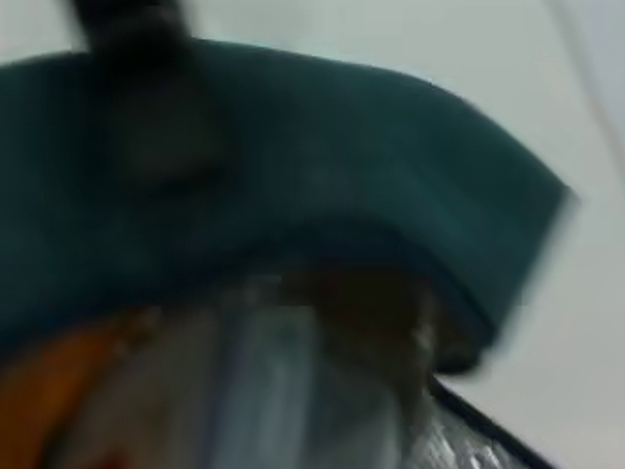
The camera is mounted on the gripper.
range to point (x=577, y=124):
22.0 in
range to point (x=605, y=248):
21.0 in
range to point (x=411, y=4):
22.3 in
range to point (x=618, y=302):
20.5 in
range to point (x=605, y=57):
20.9 in
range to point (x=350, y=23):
21.4 in
